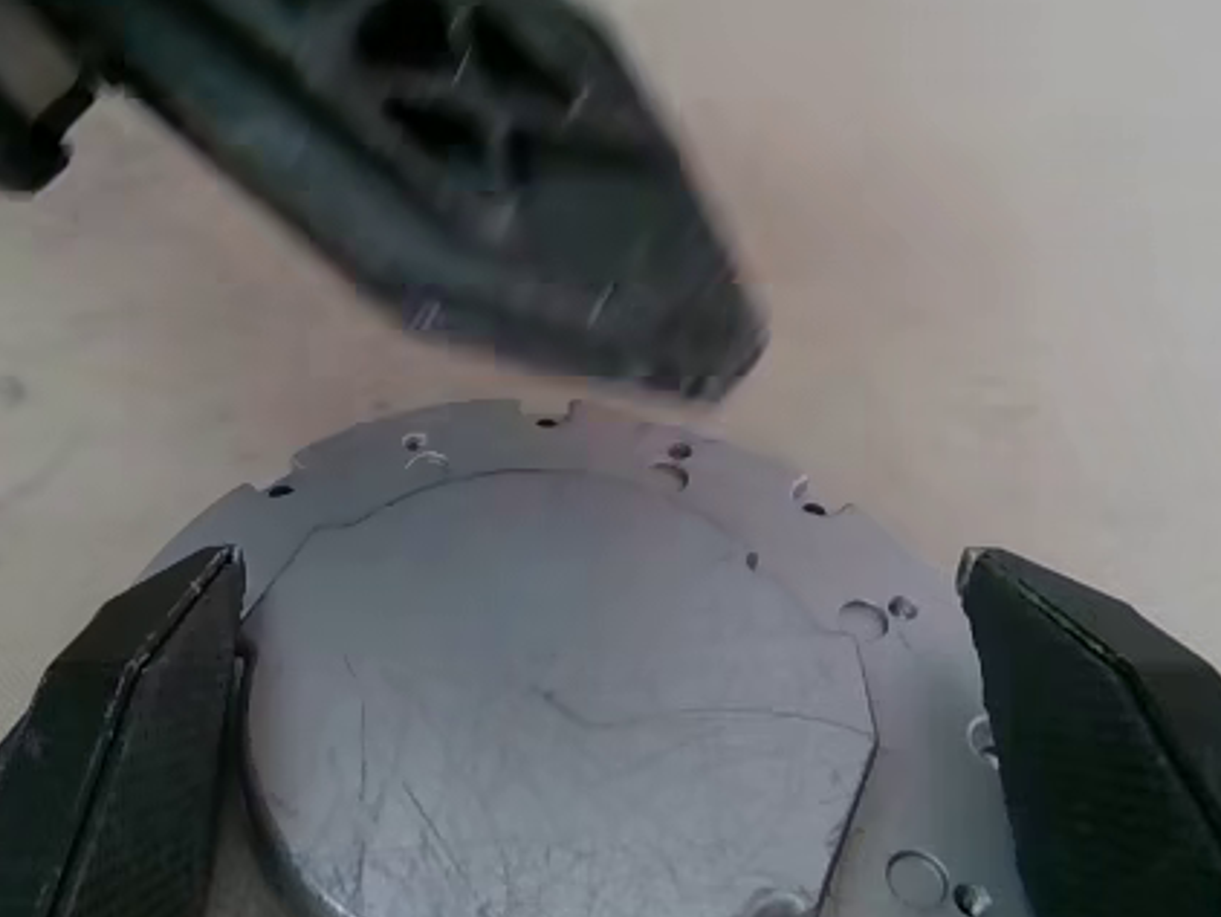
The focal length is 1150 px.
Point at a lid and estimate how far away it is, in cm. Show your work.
Pixel: (551, 727)
Edge pixels: (244, 757), (996, 757)
Apparent size = 996 − 244 = 752 px
Actual size ≈ 6.2 cm
Distance from the camera = focal length × actual size ÷ apparent size = 1150 × 6.2 ÷ 752 = 9.5 cm
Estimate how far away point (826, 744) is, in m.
0.09
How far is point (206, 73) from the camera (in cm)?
9.3
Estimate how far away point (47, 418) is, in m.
0.17
